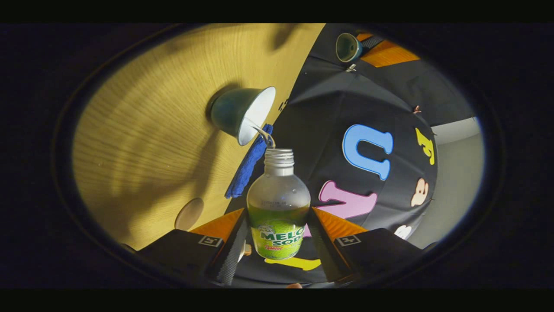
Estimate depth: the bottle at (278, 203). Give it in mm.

Around 108 mm.

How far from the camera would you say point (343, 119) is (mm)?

About 604 mm.

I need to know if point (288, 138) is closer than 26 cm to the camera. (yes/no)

no

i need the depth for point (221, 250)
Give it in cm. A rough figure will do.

Approximately 6 cm.

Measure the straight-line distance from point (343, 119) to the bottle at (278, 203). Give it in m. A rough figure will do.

Around 0.69 m.

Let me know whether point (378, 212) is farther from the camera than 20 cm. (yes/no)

yes

